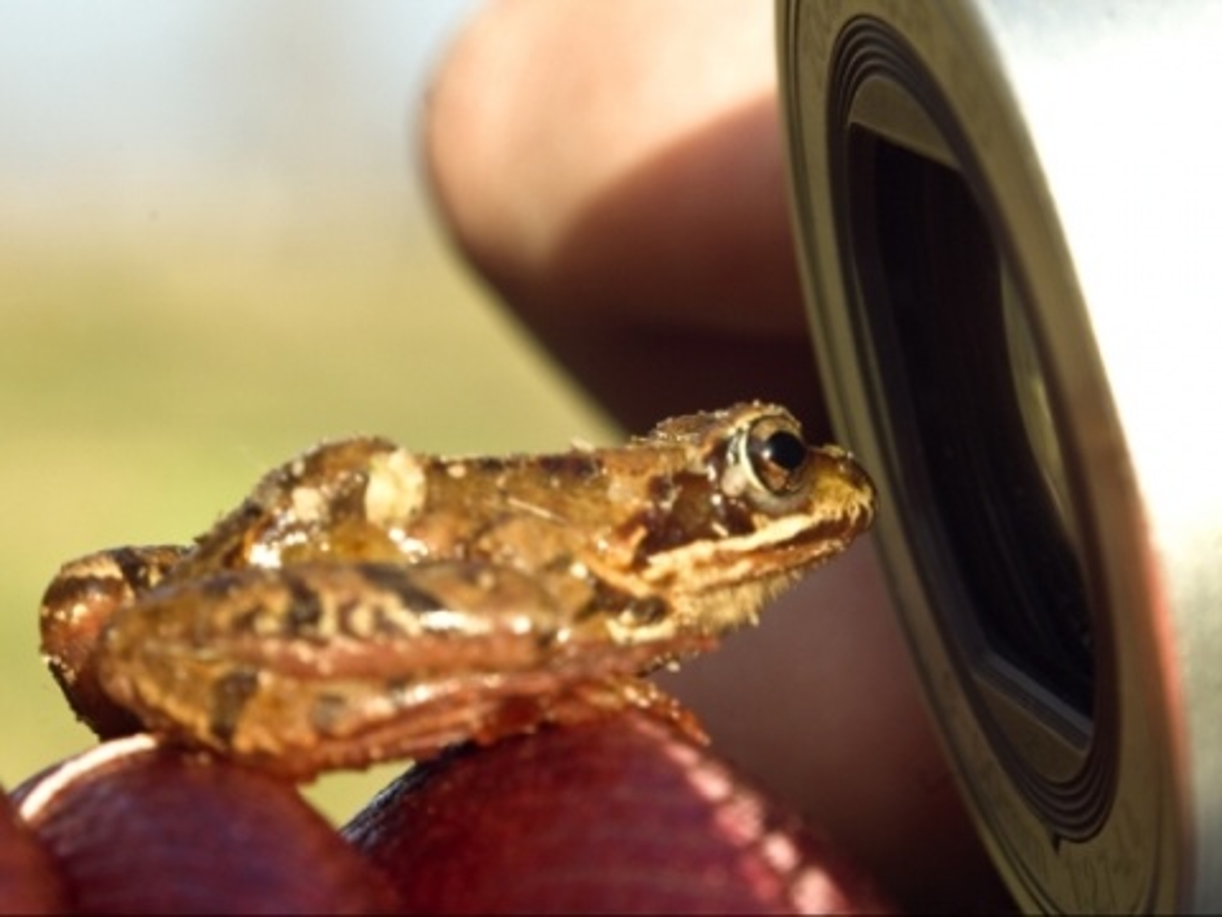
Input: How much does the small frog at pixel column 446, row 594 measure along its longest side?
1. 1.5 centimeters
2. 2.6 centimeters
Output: 2.
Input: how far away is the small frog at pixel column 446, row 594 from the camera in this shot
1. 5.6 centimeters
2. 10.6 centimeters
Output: 2.
